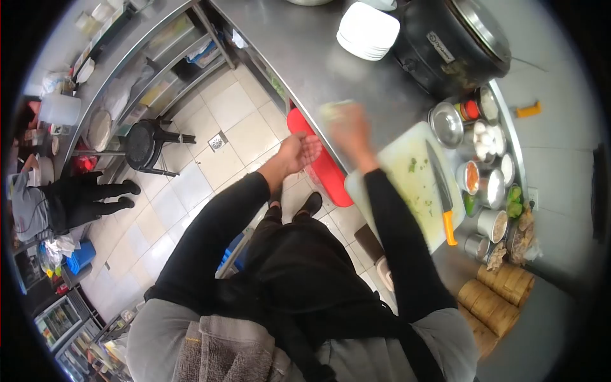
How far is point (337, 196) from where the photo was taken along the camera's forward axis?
0.81 metres

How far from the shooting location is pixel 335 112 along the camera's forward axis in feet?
1.57

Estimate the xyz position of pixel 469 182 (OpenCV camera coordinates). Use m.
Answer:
(0.557, -0.040, 0.499)

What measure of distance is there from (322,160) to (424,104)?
1.467ft

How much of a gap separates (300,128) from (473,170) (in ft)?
2.28

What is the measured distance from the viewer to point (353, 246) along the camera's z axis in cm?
144.1

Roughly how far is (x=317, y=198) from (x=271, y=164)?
2.946 feet

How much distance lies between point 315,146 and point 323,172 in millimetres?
280

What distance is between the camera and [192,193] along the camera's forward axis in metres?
1.30

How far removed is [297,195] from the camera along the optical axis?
1.35m

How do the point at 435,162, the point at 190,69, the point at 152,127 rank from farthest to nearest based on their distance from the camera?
the point at 190,69
the point at 152,127
the point at 435,162

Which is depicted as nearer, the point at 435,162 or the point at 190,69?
the point at 435,162

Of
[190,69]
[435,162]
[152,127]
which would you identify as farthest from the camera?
[190,69]

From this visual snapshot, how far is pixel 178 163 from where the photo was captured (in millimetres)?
1287

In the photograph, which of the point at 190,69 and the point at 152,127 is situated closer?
the point at 152,127

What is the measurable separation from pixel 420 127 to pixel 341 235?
1.07 meters

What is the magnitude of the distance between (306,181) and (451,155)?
37.46 inches

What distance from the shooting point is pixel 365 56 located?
0.43m

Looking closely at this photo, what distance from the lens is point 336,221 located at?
1408 millimetres

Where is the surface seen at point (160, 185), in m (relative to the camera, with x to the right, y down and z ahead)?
(-1.219, -0.072, 1.308)

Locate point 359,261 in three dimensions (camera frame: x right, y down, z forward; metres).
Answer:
(0.421, 0.539, 1.467)

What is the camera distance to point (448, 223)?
53.0cm
